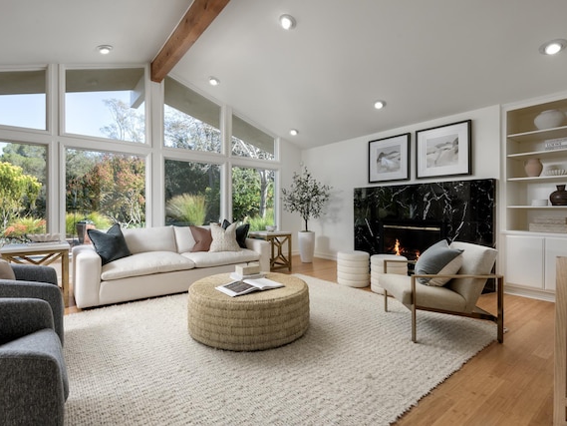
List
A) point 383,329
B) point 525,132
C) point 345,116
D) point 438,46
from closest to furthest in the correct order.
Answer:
point 383,329, point 438,46, point 525,132, point 345,116

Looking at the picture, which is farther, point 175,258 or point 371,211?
point 371,211

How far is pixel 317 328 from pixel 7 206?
3.93m

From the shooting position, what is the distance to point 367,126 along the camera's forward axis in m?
5.33

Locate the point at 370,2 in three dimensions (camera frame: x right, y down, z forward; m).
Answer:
(0.83, -2.02, 3.04)

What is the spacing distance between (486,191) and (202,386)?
13.1 ft

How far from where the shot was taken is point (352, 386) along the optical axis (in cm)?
184

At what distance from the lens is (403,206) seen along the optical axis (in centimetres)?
496

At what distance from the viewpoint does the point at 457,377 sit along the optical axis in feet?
6.55

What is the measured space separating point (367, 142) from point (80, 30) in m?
4.41

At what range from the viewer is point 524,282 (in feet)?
12.6

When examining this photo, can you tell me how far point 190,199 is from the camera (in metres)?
5.33

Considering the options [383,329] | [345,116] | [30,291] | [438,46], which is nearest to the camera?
[30,291]

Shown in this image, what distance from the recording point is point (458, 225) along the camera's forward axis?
430 cm

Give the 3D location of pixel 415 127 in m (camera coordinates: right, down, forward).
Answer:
(2.05, -1.34, 4.97)

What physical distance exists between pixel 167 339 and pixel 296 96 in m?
3.93

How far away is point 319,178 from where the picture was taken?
653 centimetres

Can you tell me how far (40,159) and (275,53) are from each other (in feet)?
10.9

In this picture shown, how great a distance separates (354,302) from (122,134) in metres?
3.98

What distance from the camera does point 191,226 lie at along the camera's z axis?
177 inches

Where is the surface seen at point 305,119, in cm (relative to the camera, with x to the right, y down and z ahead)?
(38, -167, 559)

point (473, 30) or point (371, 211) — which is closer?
point (473, 30)

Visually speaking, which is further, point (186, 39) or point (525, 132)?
point (525, 132)
